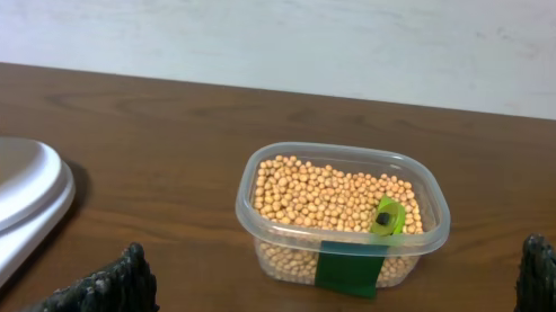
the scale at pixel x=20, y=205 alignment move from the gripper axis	Left: 23 centimetres, down: 8 centimetres.
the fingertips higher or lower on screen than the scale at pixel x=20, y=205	Lower.
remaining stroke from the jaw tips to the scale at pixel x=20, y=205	16 centimetres.
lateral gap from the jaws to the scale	Left: 23 centimetres.
